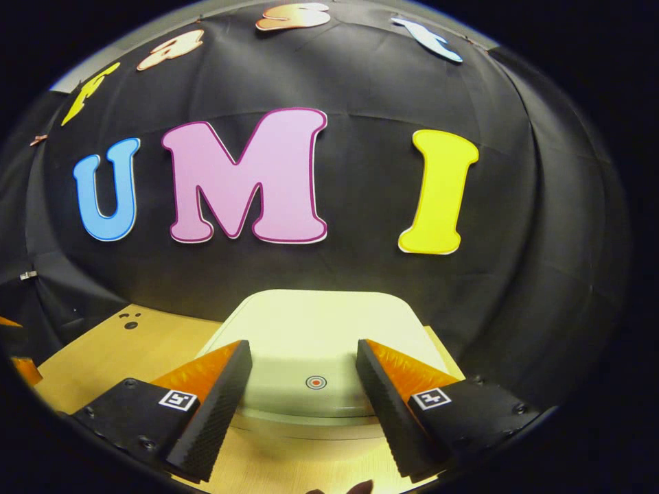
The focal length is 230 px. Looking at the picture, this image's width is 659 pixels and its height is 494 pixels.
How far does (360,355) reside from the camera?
0.136 meters

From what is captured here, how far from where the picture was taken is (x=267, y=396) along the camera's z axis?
0.109 metres

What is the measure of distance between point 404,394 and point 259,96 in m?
0.494

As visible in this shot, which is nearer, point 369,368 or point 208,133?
point 369,368

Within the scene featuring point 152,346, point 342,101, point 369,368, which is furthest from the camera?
point 152,346

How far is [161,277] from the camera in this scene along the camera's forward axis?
0.469 metres

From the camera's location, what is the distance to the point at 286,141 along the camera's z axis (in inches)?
13.58

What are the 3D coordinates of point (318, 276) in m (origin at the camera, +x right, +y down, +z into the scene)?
(-0.022, 0.071, 0.470)

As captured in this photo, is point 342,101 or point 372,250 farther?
point 372,250

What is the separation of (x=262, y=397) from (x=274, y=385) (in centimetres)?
1.4

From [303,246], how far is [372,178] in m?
0.202

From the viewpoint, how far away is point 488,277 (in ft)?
1.614

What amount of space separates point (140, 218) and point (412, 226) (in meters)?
0.619

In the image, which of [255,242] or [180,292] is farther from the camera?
[180,292]

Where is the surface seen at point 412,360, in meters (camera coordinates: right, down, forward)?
(0.053, 0.077, 0.111)

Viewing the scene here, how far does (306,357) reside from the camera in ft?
0.502

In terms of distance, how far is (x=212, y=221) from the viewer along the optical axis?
1.309 feet

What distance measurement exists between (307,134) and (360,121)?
10.3 cm

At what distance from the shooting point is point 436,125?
33.8 cm

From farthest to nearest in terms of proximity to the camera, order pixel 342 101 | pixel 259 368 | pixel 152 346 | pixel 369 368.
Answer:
1. pixel 152 346
2. pixel 342 101
3. pixel 259 368
4. pixel 369 368

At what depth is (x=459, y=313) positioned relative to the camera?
21.62 inches

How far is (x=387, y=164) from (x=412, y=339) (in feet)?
1.092

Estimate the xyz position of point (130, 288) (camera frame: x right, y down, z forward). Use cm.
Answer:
(-65.7, 15.3, 48.9)
